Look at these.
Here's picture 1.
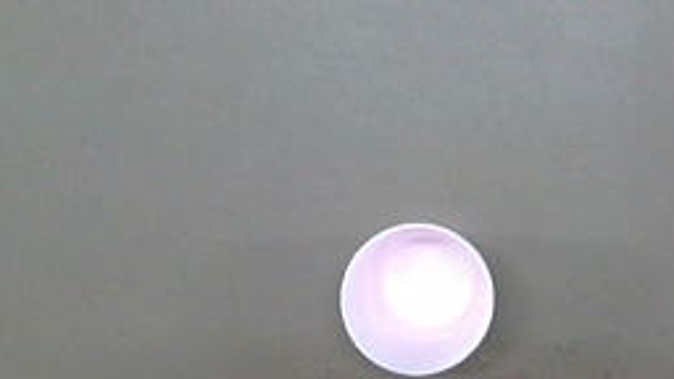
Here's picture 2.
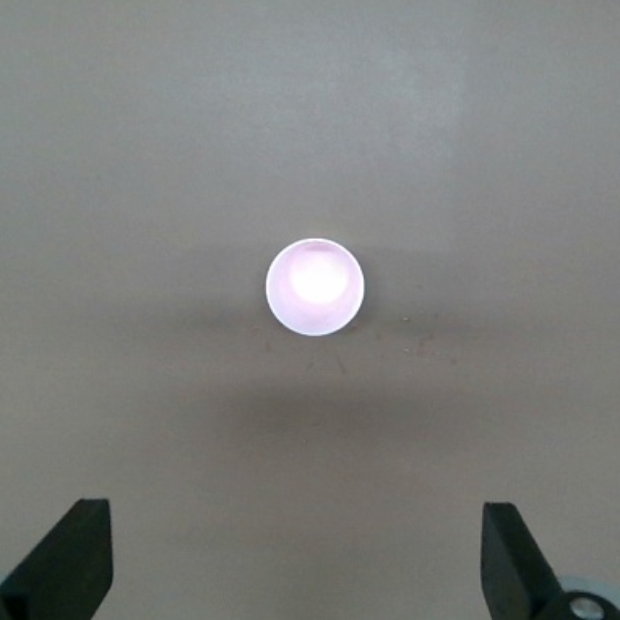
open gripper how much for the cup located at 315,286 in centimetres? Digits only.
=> 8.2
